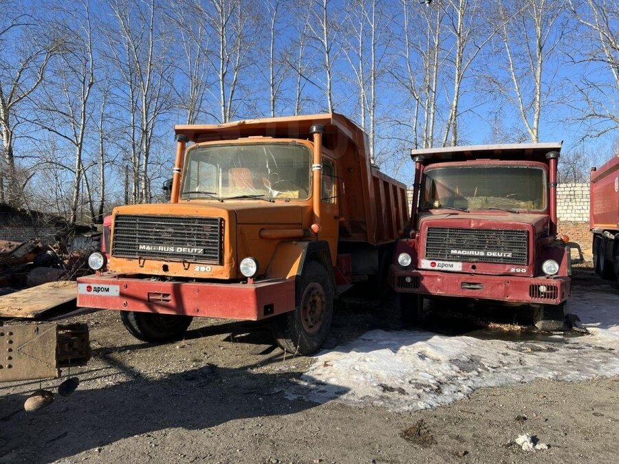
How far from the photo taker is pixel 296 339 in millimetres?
5090

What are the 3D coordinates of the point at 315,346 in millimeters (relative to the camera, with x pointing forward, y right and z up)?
(5375, 68, -1338)

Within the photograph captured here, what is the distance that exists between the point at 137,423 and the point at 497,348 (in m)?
4.14

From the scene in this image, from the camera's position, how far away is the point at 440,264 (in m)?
6.32

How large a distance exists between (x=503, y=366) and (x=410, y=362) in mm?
1026

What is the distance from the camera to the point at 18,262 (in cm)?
1043

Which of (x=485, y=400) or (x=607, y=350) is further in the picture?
(x=607, y=350)

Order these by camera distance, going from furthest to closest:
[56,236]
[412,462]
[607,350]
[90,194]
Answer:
[90,194]
[56,236]
[607,350]
[412,462]

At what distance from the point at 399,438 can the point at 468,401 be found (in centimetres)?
105

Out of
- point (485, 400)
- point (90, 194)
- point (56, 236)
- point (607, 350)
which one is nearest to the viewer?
point (485, 400)

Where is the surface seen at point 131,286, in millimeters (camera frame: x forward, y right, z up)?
(4816, -1855, -574)

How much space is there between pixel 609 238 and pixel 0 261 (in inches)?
561

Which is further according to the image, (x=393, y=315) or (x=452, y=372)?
(x=393, y=315)

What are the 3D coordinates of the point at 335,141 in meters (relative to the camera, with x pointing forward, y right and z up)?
(6.41, 0.37, 1.26)

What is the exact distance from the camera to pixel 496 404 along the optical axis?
13.4 ft

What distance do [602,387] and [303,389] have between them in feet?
9.55

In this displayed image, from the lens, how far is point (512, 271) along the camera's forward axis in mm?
5945

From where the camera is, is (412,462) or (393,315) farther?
(393,315)

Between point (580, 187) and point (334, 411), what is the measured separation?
1828cm

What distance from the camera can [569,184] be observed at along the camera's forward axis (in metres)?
18.6

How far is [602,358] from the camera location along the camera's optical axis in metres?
5.33

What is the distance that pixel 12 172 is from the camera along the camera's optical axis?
1478 centimetres

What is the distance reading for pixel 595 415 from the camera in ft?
12.7
